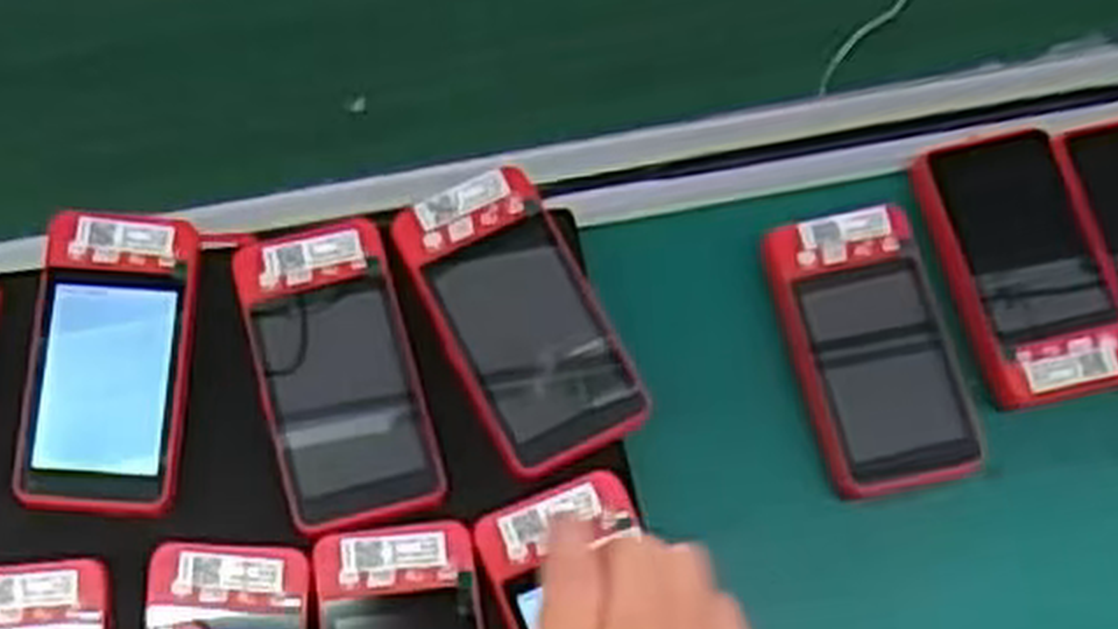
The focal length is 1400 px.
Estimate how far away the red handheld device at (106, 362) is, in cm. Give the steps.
Edge pixels: (123, 213), (92, 511)
Physical size ≈ 12.0 cm
Size in pixels = √((123 − 92)² + (511 − 213)²) = 300 px
Distance from the camera = focal length × physical size / size in pixels = 1400 × 12.0 / 300 = 56.0 cm
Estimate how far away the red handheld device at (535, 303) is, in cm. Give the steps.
Edge pixels: (448, 187), (589, 453)
Physical size ≈ 12.2 cm
Size in pixels = √((589 − 448)² + (453 − 187)²) = 301 px
Distance from the camera = focal length × physical size / size in pixels = 1400 × 12.2 / 301 = 56.7 cm
